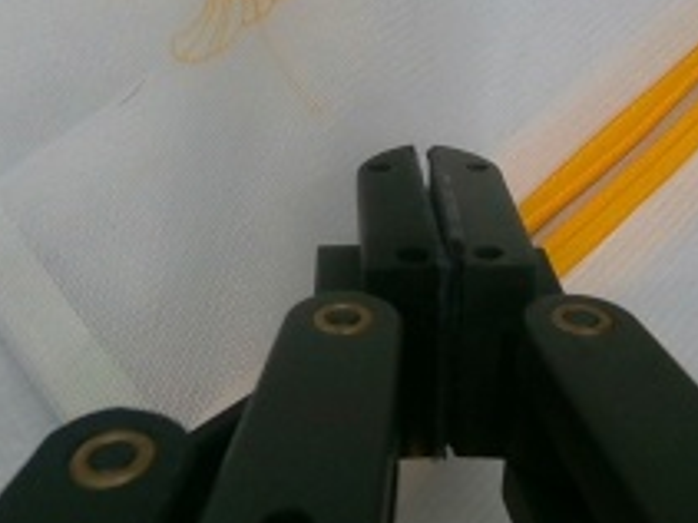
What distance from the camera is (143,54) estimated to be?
0.130 m

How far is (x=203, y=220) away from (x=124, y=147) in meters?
0.020

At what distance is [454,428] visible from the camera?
3.15 inches

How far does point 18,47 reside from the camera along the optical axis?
0.432ft

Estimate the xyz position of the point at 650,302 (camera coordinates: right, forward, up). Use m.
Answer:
(0.049, 0.115, -0.007)

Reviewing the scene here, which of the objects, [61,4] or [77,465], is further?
[61,4]

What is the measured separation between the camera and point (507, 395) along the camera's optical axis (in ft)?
0.251

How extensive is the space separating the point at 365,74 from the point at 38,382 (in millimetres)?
75

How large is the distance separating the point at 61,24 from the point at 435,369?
3.91 inches

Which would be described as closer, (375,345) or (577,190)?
(375,345)

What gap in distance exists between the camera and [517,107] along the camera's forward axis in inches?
4.88

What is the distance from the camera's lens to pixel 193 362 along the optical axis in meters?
0.116

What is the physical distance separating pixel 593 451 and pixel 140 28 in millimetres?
111

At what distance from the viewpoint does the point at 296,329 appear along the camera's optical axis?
7.0 cm

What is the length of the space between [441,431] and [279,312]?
0.144ft

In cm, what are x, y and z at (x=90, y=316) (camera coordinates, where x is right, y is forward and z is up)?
(-4.2, 11.9, -0.9)

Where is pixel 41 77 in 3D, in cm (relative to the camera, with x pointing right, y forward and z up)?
(-5.6, 13.0, 3.3)

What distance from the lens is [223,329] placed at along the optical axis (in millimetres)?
118

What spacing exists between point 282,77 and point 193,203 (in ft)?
0.090

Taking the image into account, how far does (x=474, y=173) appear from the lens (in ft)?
0.305

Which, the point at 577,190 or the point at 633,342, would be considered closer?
the point at 633,342
